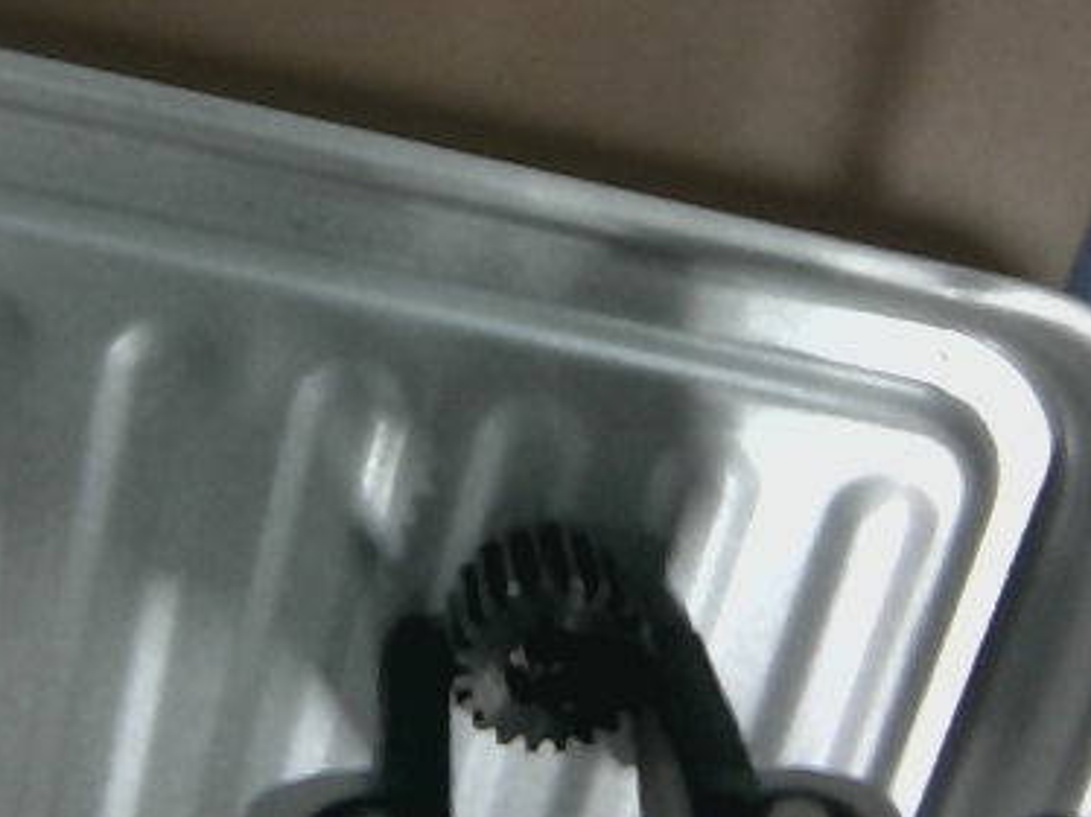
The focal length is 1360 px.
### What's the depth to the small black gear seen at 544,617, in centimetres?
About 14.0 centimetres.

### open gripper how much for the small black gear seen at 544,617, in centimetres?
About 2.0 centimetres.

